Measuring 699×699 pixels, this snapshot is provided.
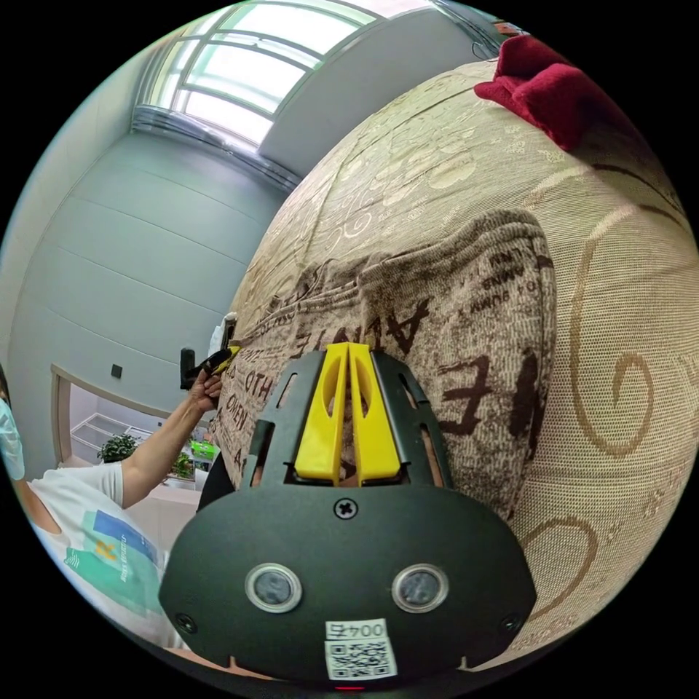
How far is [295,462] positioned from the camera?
63mm

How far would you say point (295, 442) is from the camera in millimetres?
68

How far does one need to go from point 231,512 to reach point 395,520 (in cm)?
4.5

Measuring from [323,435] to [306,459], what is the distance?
0.011 metres

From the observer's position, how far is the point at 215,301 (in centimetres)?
157.9

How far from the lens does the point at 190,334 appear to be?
56.09 inches

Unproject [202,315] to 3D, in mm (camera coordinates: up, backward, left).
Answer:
(367, -1498, 1314)

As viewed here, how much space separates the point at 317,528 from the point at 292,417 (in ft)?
0.142

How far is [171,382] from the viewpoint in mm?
1297

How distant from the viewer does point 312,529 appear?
0.133 feet

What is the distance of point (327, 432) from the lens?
7.3cm

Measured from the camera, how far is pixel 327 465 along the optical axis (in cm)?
6.2

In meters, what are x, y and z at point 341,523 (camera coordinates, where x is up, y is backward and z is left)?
(-0.042, -0.042, 0.003)

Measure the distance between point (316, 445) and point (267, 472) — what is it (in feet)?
0.064

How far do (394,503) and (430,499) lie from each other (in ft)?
0.035

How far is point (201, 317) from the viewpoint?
4.890 feet

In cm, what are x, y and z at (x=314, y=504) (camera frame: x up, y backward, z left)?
(-3.9, -4.6, 1.0)
